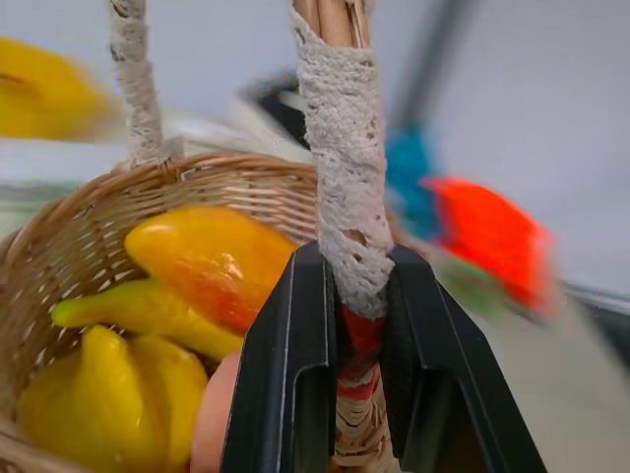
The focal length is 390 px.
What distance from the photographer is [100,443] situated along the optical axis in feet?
0.517

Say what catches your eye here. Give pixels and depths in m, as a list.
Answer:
- banana (148,311): 0.205 m
- yellow-and-red mango (212,258): 0.188 m
- lemon (97,404): 0.164 m

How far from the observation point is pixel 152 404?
0.556ft

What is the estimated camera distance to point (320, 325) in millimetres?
61

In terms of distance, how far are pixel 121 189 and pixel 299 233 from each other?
11.5 centimetres

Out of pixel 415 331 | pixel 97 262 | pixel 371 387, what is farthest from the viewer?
pixel 97 262

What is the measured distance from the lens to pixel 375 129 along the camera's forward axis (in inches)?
2.75

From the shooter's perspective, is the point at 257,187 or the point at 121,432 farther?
the point at 257,187

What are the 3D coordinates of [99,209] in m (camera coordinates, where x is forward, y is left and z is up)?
(0.214, 0.116, 0.015)

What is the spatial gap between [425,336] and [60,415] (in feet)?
0.569

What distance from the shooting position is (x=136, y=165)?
21.7cm

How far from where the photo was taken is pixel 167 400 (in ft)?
0.582

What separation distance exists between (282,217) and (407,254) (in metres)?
0.198

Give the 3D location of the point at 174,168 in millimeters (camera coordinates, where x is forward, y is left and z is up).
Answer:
(231, 80, 41)

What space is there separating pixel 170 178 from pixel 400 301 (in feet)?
0.645

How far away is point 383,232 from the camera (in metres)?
0.073

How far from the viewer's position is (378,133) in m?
0.070

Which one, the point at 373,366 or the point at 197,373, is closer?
the point at 373,366
